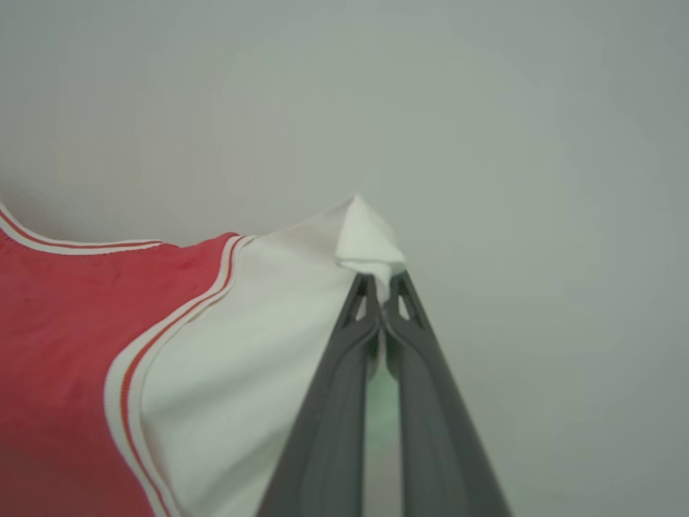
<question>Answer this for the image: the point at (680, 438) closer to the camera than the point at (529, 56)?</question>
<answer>no</answer>
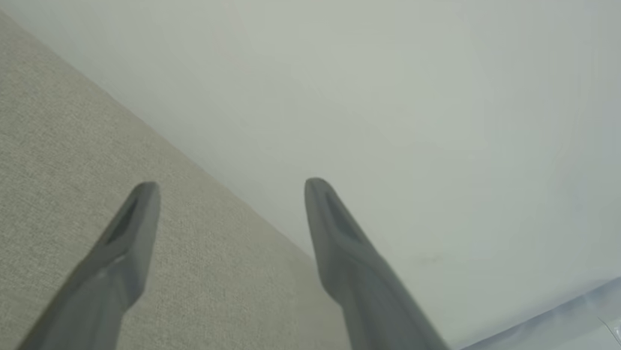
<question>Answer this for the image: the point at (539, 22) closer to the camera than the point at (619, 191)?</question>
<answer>yes</answer>
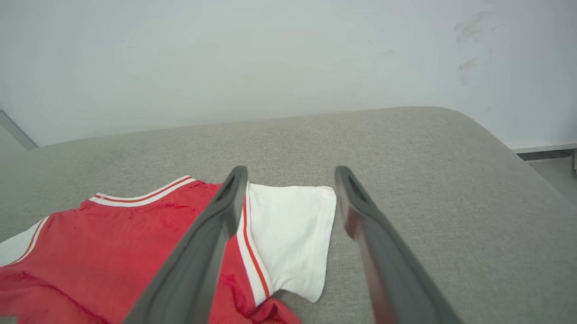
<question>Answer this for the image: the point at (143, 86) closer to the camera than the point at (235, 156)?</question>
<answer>no</answer>
